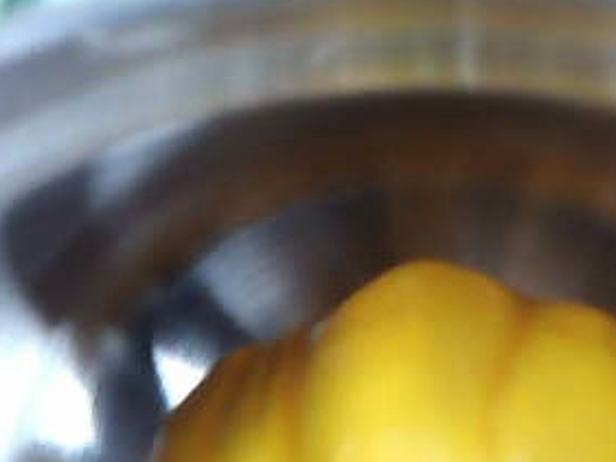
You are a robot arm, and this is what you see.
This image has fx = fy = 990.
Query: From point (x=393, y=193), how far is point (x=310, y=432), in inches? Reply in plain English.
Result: Close to 3in.
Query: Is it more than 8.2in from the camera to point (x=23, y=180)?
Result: no
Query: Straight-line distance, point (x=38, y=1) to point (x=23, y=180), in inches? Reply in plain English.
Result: I get 1in.
